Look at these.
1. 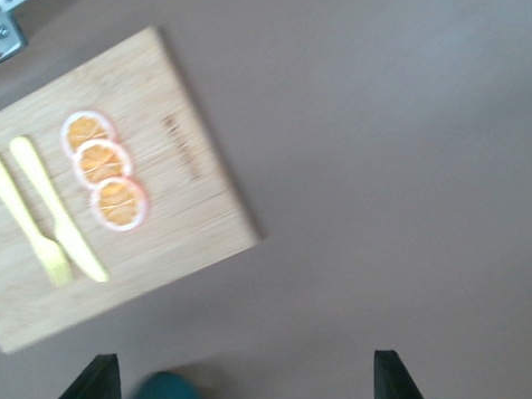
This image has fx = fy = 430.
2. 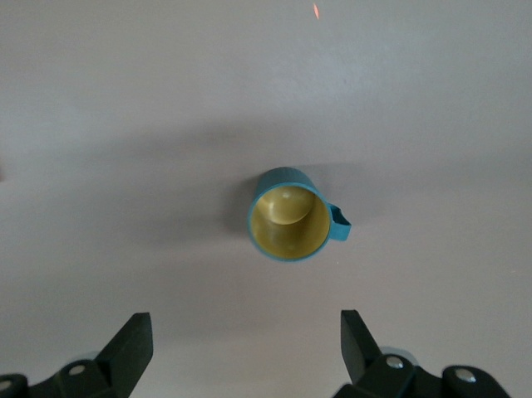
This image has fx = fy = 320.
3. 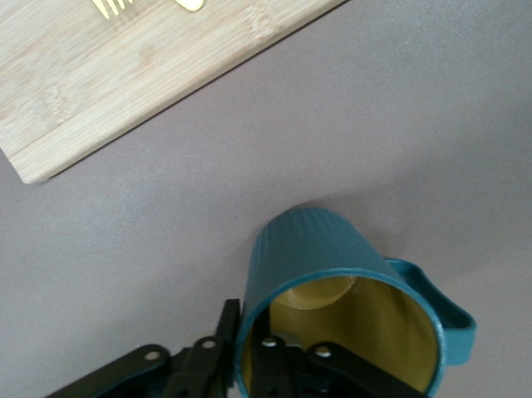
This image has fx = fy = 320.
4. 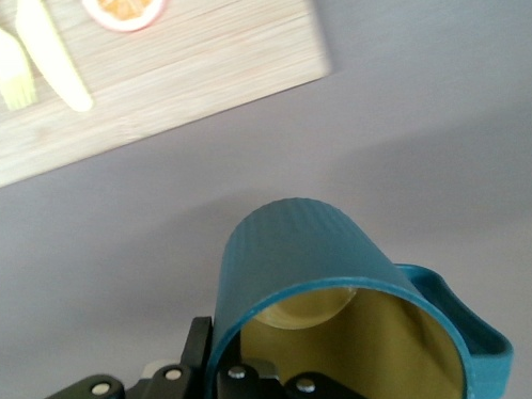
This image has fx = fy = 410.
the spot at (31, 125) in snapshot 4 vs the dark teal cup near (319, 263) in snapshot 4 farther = spot at (31, 125) in snapshot 4
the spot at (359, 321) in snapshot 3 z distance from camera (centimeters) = 18.7
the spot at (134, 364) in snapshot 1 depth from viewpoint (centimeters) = 49.5
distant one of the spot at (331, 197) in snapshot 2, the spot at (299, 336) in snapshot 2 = spot at (299, 336) in snapshot 2
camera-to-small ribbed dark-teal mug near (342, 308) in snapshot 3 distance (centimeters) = 20.5
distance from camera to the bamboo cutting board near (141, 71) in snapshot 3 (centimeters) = 18.7
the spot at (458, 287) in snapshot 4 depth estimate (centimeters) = 33.3
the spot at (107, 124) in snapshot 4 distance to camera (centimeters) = 28.8
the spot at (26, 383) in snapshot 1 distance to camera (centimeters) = 51.7
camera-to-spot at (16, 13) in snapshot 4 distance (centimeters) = 26.5
